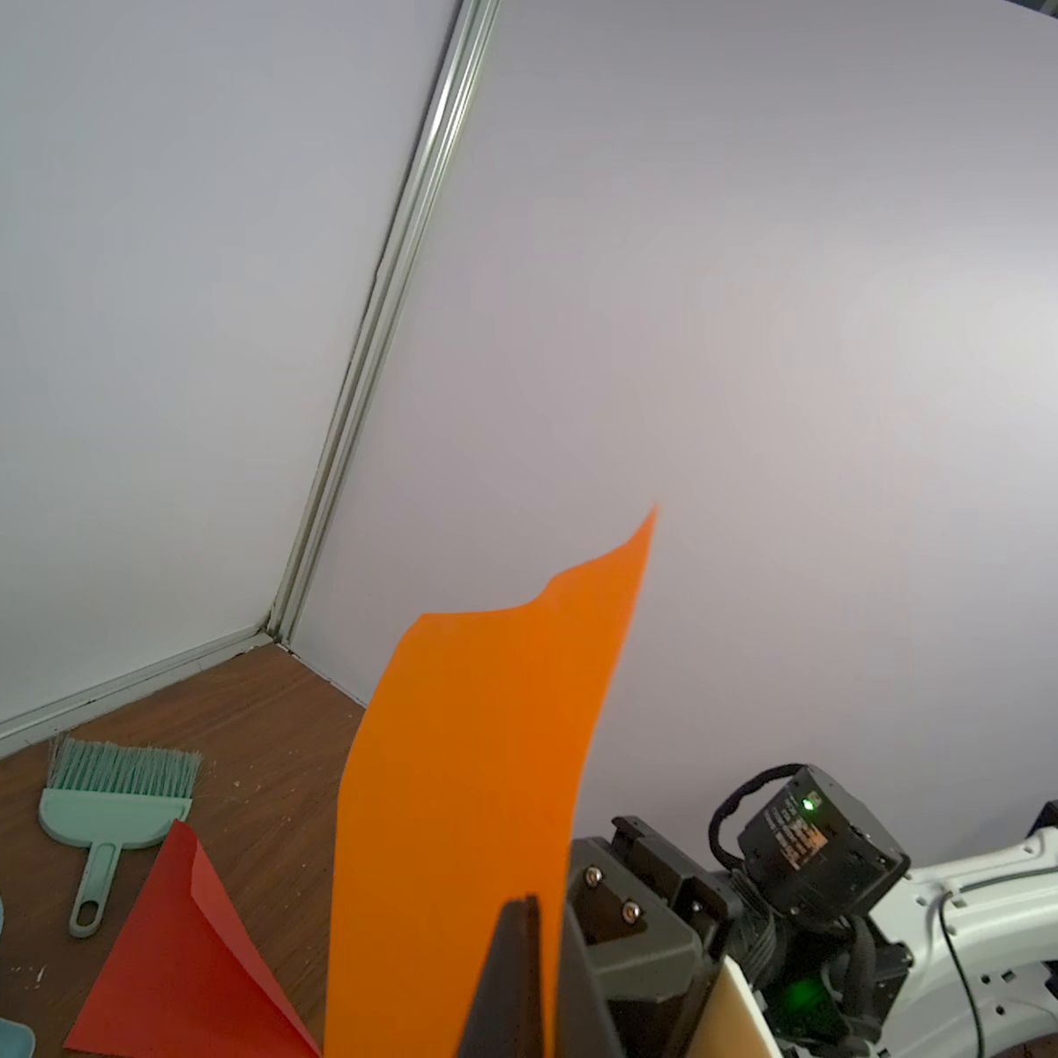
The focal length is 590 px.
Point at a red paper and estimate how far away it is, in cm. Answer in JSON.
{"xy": [189, 997], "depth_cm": 45.8}
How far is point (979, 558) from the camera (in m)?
0.608
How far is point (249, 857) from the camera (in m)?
0.574
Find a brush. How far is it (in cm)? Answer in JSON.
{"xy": [118, 791], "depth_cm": 55.8}
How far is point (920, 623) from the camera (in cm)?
63.6
